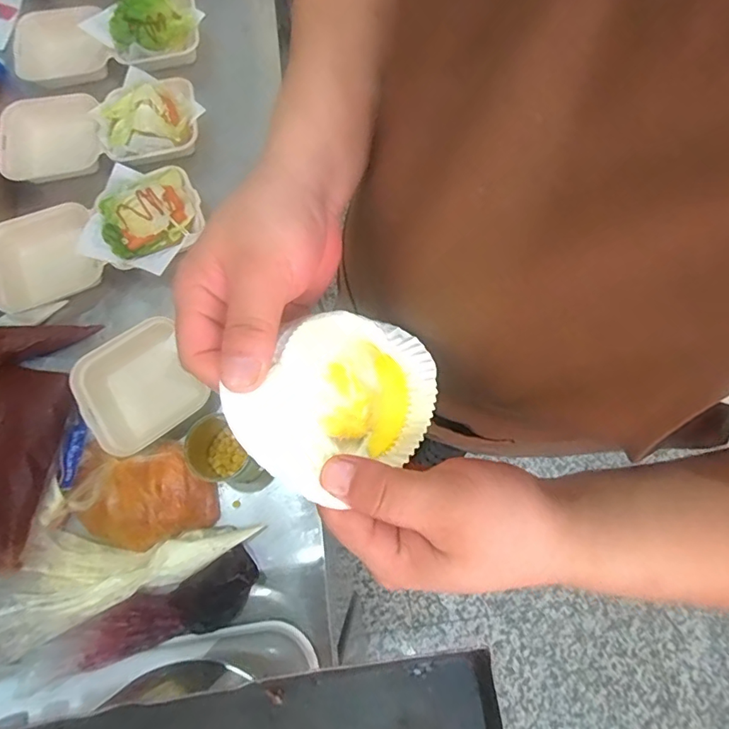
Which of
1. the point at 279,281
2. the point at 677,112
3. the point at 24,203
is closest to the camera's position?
the point at 677,112

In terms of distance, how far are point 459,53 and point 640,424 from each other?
0.19 metres

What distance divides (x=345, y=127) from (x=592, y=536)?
266 millimetres

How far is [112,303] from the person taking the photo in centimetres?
73.1

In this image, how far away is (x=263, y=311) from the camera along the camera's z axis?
24.5 centimetres

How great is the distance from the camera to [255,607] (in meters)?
0.62

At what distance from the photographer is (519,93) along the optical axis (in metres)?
0.20

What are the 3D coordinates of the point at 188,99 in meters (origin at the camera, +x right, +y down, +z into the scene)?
(-0.283, -0.427, 0.750)

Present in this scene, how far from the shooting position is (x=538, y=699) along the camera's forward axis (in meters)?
1.29

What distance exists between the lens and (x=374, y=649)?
133.1 cm

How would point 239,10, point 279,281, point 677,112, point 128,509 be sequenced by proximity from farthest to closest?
1. point 239,10
2. point 128,509
3. point 279,281
4. point 677,112

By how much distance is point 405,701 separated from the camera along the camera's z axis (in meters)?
0.36

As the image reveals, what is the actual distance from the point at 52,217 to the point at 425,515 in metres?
0.76

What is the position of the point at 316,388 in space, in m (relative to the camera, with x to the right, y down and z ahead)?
(-0.025, 0.012, 0.257)

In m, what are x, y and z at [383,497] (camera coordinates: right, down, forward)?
(0.009, 0.061, 0.235)

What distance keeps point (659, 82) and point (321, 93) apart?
0.19 metres

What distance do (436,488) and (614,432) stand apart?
0.09 m

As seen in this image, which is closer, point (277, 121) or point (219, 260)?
point (219, 260)

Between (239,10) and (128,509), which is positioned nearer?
(128,509)

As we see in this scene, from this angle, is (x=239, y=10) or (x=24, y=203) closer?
(x=24, y=203)

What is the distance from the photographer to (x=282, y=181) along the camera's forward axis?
0.26 m

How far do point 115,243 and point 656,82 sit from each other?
2.320 feet

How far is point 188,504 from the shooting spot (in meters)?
0.60
